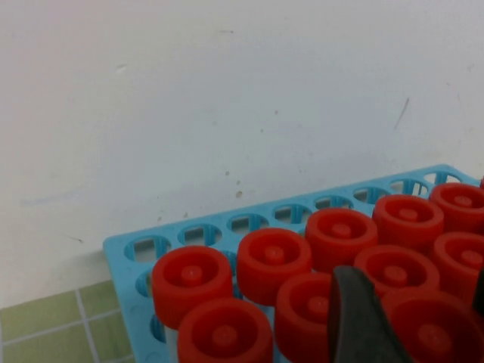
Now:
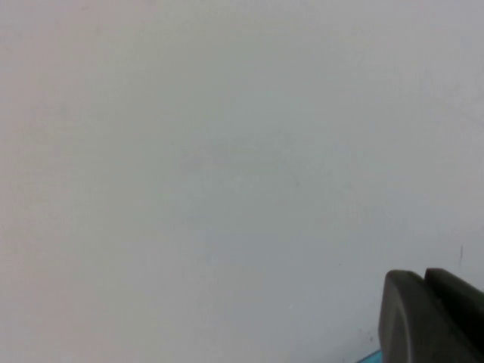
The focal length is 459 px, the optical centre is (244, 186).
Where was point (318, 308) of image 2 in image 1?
[187, 95]
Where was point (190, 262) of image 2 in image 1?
out of view
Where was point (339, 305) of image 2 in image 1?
[222, 105]
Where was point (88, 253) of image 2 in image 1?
out of view
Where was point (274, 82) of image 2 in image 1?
out of view
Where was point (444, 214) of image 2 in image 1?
[415, 18]
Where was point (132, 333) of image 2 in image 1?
out of view
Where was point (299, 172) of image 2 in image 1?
out of view
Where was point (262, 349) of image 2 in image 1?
[67, 132]
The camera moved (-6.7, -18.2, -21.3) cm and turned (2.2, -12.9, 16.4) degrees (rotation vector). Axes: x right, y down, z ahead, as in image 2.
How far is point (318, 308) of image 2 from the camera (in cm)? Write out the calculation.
Match in image 1: (187, 95)
Lens distortion: small
Corrected for the turn = (187, 95) rotated by (-2.2, 12.9, -16.4) degrees = (269, 119)
Disparity in y = 119 - 308 = -189 px
Pixels from centre = 119 - 186 = -67 px
Depth = (focal length * move down - pixels from centre * move ahead) / disparity = (459 * (-18.2) - (-67) * (-21.3)) / (-189) = (-8353.8 - 1427.1) / (-189) = -9780.9 / (-189) = 51.8 cm
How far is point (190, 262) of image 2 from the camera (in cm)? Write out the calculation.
Match in image 1: out of view, so can't triangulate
Depth by eye: about 46.2 cm
